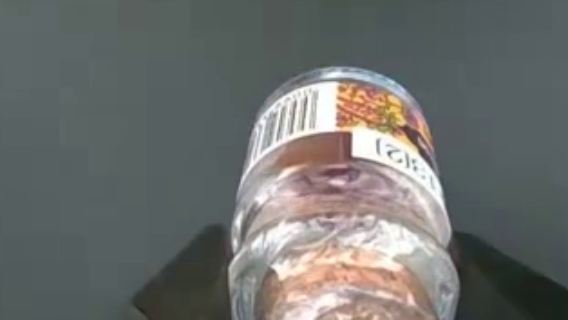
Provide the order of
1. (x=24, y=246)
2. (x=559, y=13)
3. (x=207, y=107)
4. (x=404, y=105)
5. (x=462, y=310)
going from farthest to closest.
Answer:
(x=24, y=246) → (x=207, y=107) → (x=559, y=13) → (x=404, y=105) → (x=462, y=310)

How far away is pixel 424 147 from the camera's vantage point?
0.109 metres

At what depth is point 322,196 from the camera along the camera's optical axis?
0.091 m

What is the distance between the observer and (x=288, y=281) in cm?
8.5

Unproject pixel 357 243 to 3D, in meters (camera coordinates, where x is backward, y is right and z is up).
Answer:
(-0.085, 0.011, -0.012)

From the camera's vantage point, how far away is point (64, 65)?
10.70 inches

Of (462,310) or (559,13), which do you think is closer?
(462,310)

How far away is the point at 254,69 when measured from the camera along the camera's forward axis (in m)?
0.251

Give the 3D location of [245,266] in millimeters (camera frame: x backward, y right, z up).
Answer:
(-91, -6, -17)

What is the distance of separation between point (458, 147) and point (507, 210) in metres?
0.031

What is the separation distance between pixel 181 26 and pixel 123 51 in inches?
1.17

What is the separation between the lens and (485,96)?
229 millimetres

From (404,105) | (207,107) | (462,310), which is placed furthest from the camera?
(207,107)

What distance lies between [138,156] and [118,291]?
6.2 cm

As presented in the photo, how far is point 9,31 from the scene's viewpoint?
0.278 meters

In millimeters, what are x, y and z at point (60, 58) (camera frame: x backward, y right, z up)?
(-272, -103, 47)

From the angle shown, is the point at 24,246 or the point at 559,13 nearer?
the point at 559,13

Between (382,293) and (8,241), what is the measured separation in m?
0.244

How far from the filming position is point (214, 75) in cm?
25.5

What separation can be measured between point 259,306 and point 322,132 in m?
0.032

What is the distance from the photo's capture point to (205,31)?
0.840 feet

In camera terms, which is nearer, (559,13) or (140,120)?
(559,13)

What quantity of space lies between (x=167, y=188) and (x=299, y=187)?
0.175 m
